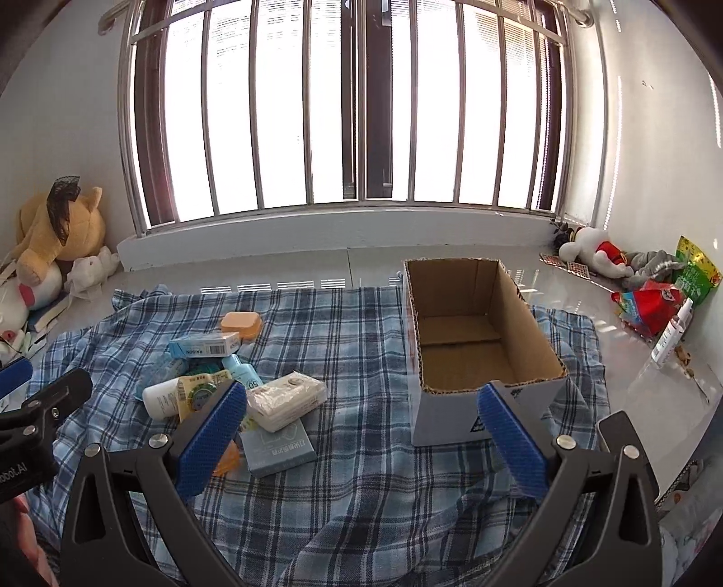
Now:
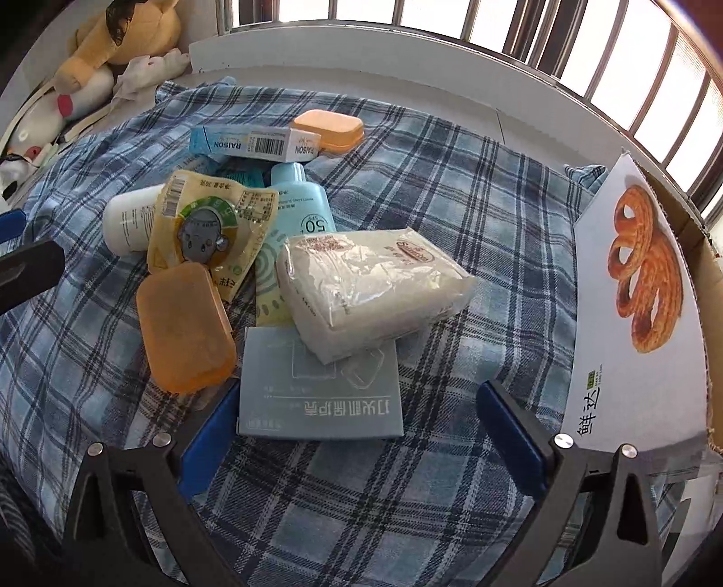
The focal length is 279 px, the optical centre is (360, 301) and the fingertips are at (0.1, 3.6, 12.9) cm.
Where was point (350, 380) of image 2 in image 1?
[285, 437]
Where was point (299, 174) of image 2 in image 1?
[237, 360]
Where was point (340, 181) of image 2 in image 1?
[257, 356]
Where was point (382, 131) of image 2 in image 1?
[271, 314]
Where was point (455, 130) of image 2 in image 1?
[313, 294]
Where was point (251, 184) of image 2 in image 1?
[213, 370]
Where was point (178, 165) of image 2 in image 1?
[168, 366]
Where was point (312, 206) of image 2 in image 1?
[248, 375]
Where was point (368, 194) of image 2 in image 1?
[273, 359]
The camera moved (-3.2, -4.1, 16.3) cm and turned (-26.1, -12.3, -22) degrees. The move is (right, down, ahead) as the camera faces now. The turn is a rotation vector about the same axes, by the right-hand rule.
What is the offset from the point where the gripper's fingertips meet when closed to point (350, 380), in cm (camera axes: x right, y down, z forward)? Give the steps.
In image 1: (285, 437)
Lens distortion: too large to triangulate
Depth by eye ≈ 10.1 cm
Right of the camera = (x − centre x) × depth / focal length = (350 − 360) × 10.1 / 279 = -0.4 cm
Down from the camera = (y − centre y) × depth / focal length = (380 − 301) × 10.1 / 279 = 2.9 cm
Offset = (right, down, depth) − fingertips = (-0.4, 2.9, 10.1) − (0.1, 3.6, 12.9) = (-0.5, -0.7, -2.8) cm
Would the fingertips close on that exact spot? maybe
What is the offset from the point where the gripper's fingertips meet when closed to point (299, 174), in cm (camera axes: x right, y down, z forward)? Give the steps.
In image 1: (237, 360)
Lens distortion: too large to triangulate
Depth by eye ≈ 15.9 cm
Right of the camera ≈ -3.8 cm
Down from the camera ≈ -8.0 cm
Offset = (right, down, depth) − fingertips = (-3.8, -8.0, 15.9) − (0.1, 3.6, 12.9) = (-3.9, -11.6, 3.0) cm
Would the fingertips close on that exact spot? no
